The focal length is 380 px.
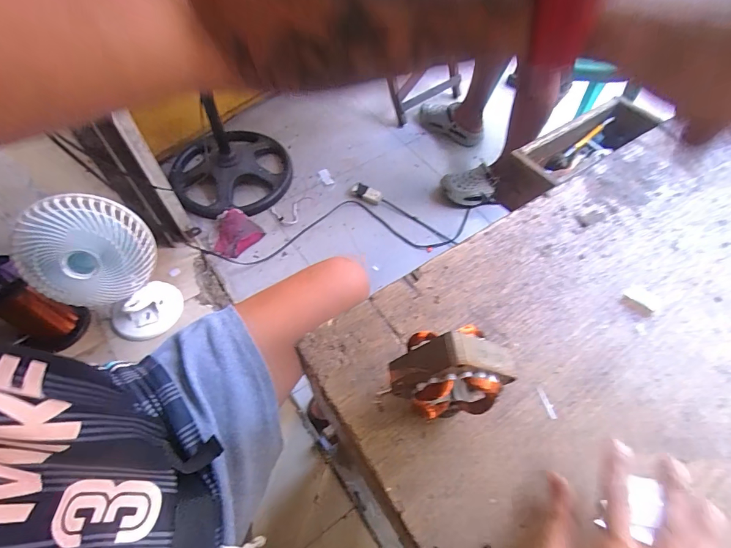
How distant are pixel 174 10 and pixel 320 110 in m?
1.421

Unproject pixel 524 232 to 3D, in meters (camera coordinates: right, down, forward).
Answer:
(0.189, -0.049, 0.448)

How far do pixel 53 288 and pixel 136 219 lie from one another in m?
0.199

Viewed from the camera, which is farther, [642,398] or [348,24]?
[642,398]

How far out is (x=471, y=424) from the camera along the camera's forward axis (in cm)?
33.3

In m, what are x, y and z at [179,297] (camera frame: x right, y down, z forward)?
(-0.469, 0.060, 0.956)

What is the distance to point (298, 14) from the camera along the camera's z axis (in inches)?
8.18

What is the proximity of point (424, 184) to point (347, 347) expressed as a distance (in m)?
1.171

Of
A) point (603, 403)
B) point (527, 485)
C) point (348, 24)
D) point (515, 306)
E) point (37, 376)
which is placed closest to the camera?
point (348, 24)

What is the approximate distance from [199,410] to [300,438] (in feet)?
1.274

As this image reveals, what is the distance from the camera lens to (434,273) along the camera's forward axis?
0.416 metres

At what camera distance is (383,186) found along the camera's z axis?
152.0 cm

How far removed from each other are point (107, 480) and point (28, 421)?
0.107 m

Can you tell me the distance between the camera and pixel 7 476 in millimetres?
229

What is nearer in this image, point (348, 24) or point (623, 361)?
point (348, 24)

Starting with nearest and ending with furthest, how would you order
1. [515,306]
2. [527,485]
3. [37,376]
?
[37,376]
[527,485]
[515,306]

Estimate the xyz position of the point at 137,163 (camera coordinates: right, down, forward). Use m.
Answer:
(-0.507, -0.245, 0.847)

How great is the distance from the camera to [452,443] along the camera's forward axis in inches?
12.80

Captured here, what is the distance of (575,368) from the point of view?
0.362m

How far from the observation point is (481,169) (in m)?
1.302

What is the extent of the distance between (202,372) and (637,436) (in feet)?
1.514

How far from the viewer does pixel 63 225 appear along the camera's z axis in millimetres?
659

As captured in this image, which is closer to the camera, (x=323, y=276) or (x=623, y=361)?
(x=623, y=361)
